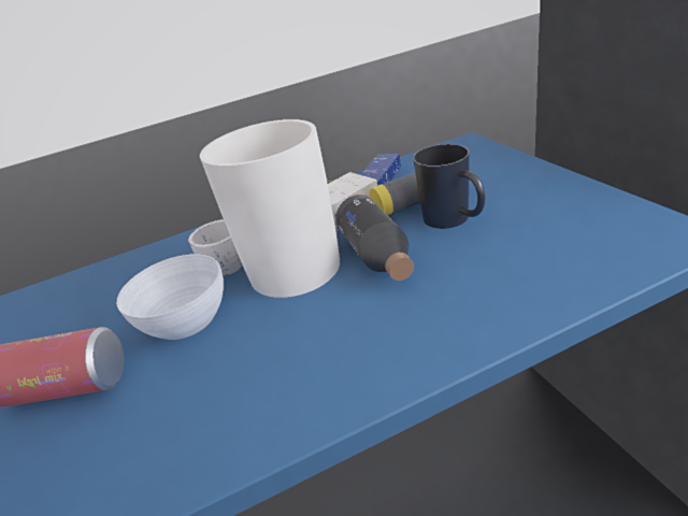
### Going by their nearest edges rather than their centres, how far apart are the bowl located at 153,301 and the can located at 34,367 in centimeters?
1.9 cm

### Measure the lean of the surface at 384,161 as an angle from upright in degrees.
89 deg

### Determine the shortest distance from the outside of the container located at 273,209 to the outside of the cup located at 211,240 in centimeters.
0.7 cm

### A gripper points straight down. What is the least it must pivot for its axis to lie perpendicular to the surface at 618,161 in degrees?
90 deg

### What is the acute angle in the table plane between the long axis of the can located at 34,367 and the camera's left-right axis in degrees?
2 deg

